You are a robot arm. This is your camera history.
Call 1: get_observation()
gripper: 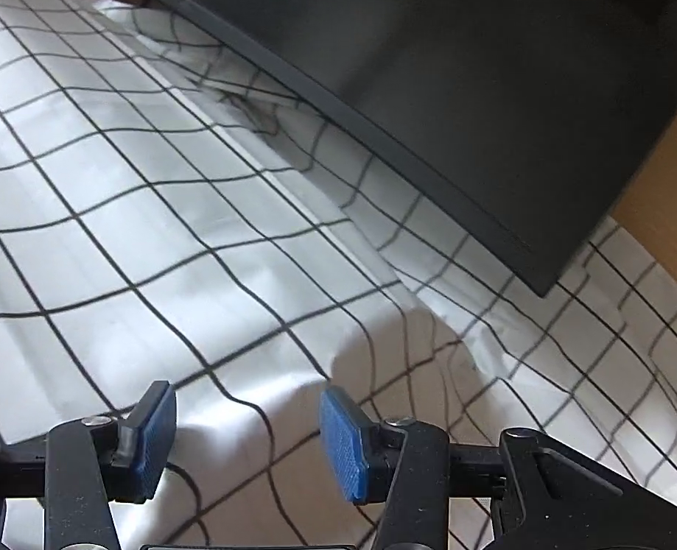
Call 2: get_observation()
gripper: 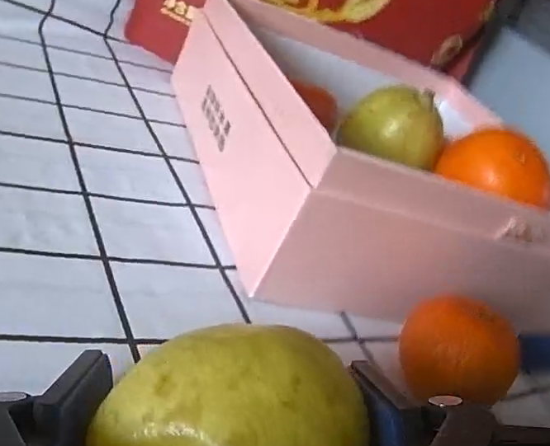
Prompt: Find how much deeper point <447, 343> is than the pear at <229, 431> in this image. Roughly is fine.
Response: 0.10 m.

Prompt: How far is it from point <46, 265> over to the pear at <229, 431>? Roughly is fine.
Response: 0.11 m.

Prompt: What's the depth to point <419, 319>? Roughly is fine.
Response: 0.22 m.

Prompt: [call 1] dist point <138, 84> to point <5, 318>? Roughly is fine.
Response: 0.22 m.

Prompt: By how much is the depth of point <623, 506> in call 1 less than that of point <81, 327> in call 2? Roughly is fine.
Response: 0.11 m.

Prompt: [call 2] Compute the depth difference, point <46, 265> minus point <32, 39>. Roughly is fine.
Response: -0.15 m.

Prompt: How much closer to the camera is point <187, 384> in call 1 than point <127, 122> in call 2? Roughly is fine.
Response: 0.13 m.

